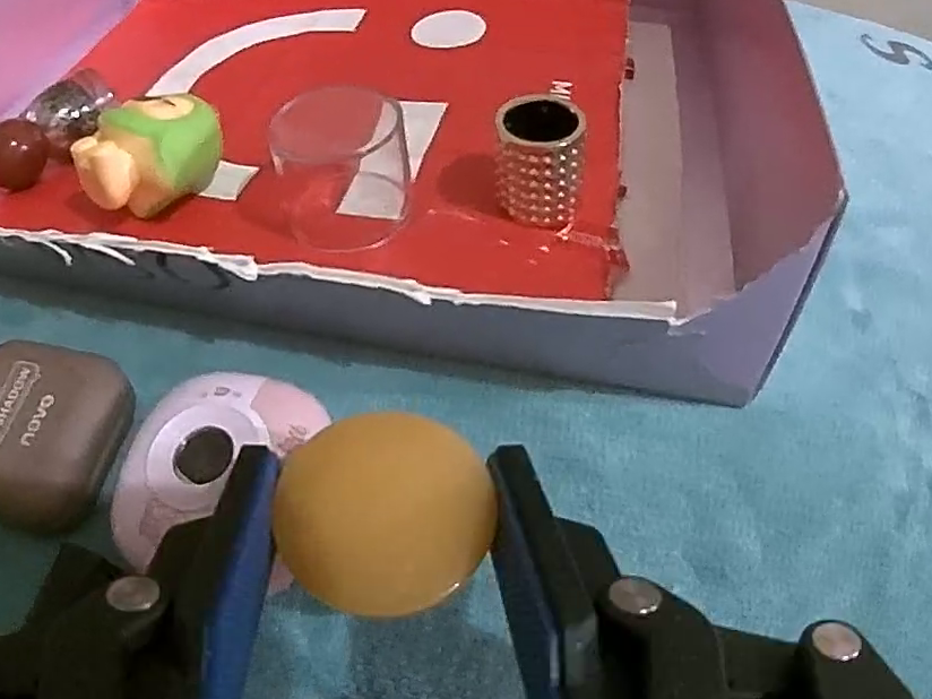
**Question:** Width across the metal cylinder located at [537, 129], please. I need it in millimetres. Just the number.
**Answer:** 23

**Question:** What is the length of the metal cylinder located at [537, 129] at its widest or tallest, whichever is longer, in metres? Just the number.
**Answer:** 0.038

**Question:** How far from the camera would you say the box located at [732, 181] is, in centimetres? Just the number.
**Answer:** 19.6

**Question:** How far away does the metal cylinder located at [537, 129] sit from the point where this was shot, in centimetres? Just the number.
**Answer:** 19.1

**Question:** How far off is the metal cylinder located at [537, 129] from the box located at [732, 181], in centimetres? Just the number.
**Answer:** 6.7

